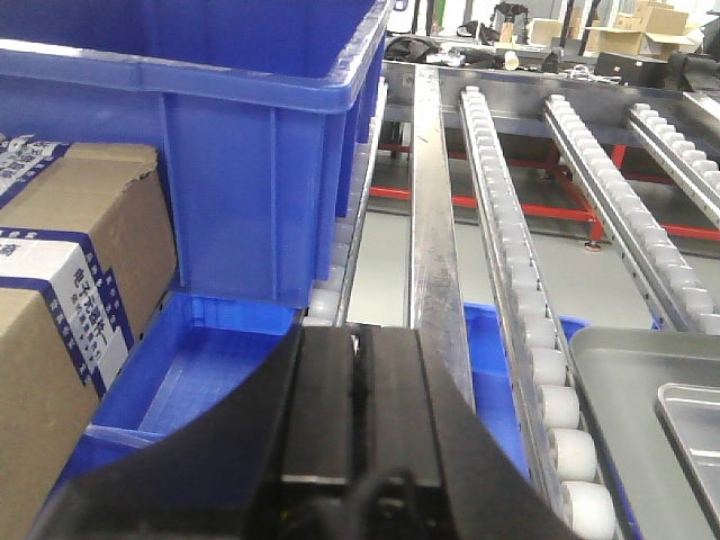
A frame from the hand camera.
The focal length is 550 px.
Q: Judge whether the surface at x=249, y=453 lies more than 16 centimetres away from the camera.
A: no
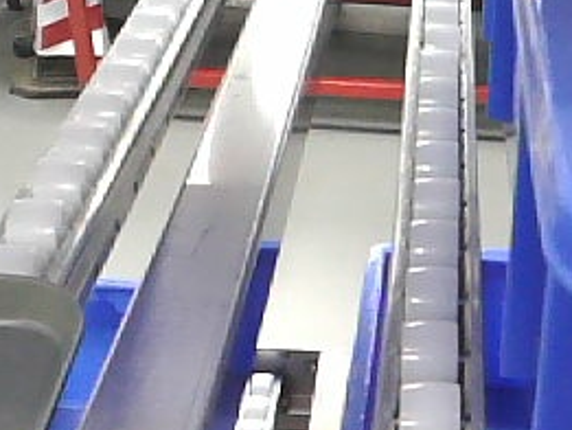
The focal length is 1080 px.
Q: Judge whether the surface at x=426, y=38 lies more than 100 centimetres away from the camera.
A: no
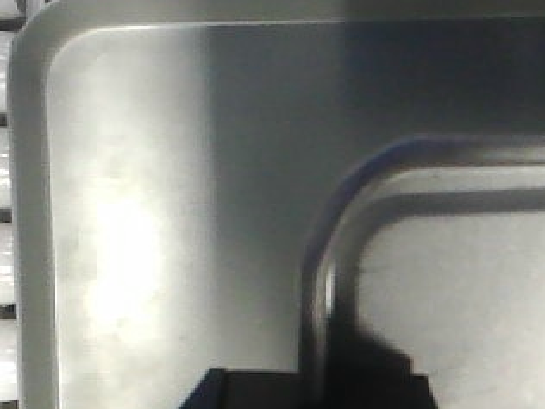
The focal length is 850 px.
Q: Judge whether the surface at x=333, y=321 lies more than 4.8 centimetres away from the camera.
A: yes
